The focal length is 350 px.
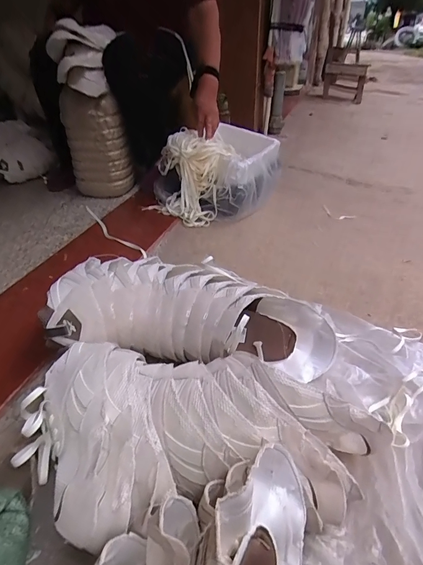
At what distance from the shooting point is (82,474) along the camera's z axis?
36.9cm

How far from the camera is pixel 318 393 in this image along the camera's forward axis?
0.45 meters

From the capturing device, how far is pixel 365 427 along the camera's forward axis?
1.533 ft

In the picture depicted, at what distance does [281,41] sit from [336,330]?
4.179ft

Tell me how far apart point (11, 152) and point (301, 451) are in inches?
50.55

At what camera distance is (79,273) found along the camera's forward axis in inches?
21.56

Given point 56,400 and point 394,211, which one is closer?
point 56,400

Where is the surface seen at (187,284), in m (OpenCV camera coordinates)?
(-0.041, 0.003, 0.597)

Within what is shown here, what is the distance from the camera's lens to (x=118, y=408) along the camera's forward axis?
412mm

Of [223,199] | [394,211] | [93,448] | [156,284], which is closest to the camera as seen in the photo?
[93,448]

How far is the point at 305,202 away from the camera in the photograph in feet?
3.85

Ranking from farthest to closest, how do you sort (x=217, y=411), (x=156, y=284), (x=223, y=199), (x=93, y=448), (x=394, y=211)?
(x=394, y=211) > (x=223, y=199) > (x=156, y=284) > (x=217, y=411) > (x=93, y=448)

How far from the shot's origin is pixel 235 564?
0.32 metres

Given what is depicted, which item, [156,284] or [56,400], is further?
[156,284]

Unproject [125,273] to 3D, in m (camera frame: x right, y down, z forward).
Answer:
(-0.142, -0.015, 0.584)

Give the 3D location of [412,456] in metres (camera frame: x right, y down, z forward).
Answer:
(0.285, 0.247, 0.501)

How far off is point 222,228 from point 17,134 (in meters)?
0.89

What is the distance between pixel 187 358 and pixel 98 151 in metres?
0.74

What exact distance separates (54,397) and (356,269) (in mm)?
782

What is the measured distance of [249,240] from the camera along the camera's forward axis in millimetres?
980

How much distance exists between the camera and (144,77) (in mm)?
1074

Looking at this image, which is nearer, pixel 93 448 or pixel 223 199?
pixel 93 448

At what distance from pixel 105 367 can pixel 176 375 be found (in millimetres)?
90
